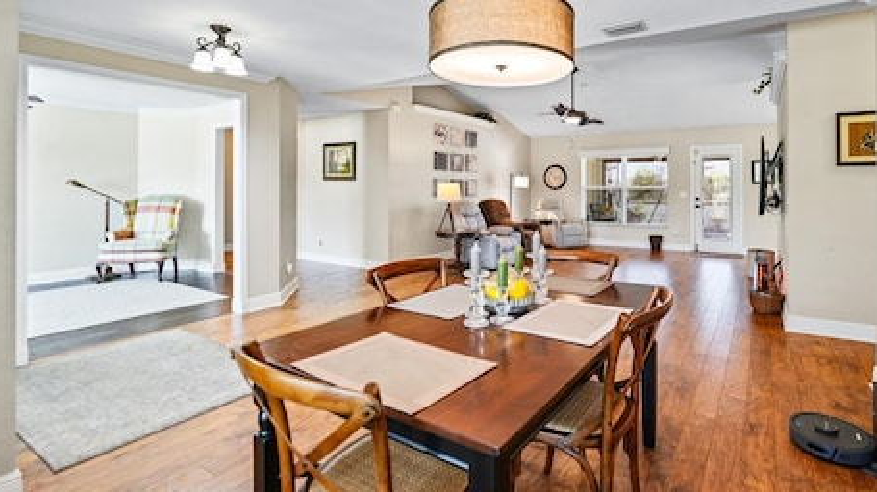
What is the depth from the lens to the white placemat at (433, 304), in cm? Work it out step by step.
Edges: (392, 308), (466, 286)
Actual span across the line of sight ≈ 34.2 cm
Span in pixels = √((466 - 392)² + (308 - 286)²) = 77 px
Focal length ≈ 460 px
Depth = focal length · actual span / span in pixels = 460 · 34.2 / 77 = 204.3 cm
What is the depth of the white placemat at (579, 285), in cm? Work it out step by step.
Edges: (547, 280), (610, 285)
Actual span across the line of sight ≈ 31.5 cm
Span in pixels = √((610 - 547)² + (285 - 280)²) = 63 px
Depth = focal length · actual span / span in pixels = 460 · 31.5 / 63 = 230.0 cm
